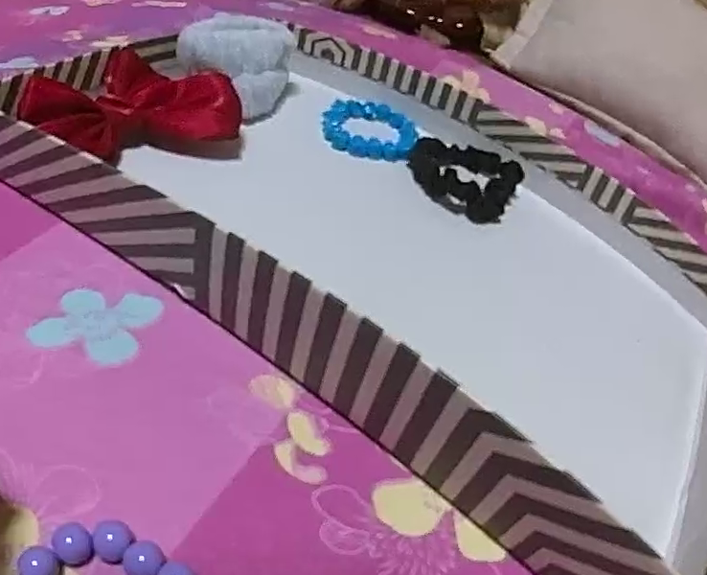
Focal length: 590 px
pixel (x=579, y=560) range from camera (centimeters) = 13.2
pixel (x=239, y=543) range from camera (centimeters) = 12.8
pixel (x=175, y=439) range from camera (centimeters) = 14.6
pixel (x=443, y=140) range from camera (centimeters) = 35.0
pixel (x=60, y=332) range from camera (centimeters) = 16.4
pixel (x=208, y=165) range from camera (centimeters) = 26.1
